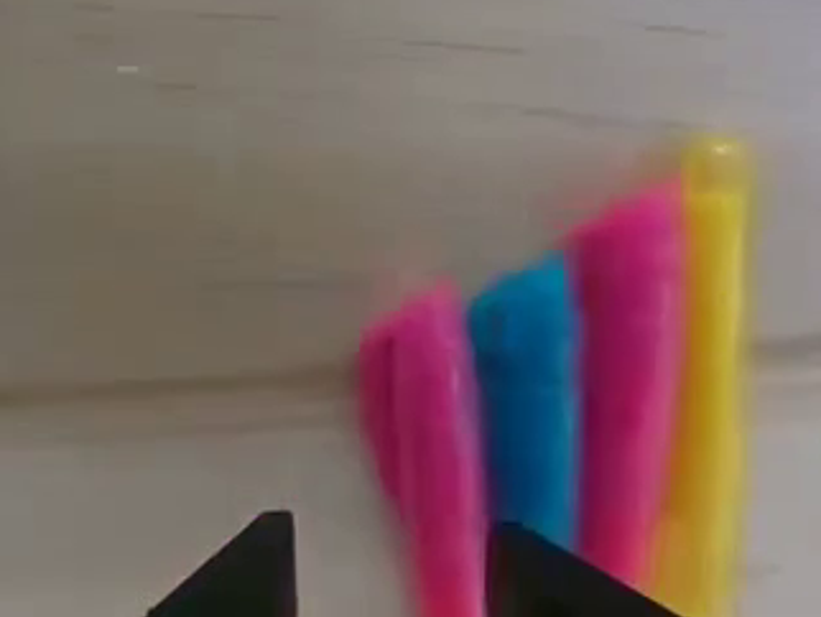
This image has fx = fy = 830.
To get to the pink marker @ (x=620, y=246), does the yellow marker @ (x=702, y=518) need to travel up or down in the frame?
up
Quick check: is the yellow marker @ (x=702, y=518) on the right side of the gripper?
yes
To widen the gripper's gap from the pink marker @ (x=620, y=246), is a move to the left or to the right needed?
left
